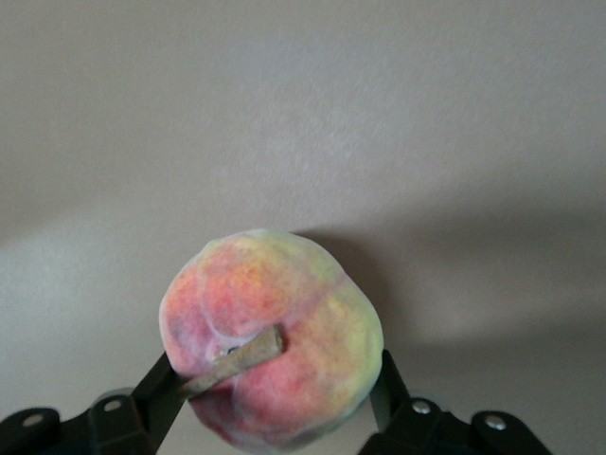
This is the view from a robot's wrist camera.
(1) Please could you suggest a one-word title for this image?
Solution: Peach
(2) What's the camera depth reading for the point at column 340, row 42 in metres? Digits only.
Solution: 0.155
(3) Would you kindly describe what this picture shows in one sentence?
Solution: A red and yellow peach-like fruit with a brown stem is held between two black gripper fingers against a plain grey surface.
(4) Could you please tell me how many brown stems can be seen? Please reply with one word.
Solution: One
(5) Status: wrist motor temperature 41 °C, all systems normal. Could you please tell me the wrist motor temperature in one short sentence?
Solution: The wrist motor temperature is 41 °C.
